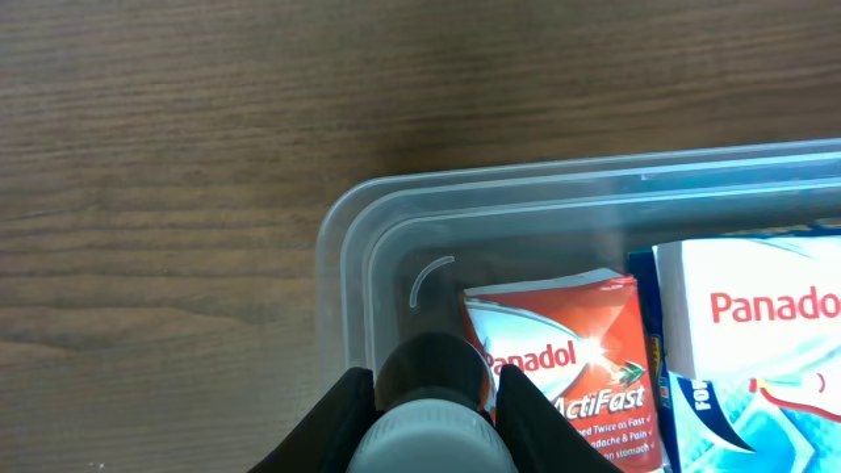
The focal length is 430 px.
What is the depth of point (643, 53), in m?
0.223
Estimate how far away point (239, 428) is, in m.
0.201
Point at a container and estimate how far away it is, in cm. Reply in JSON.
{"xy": [427, 235], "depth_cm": 21.1}
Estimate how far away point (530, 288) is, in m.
0.173
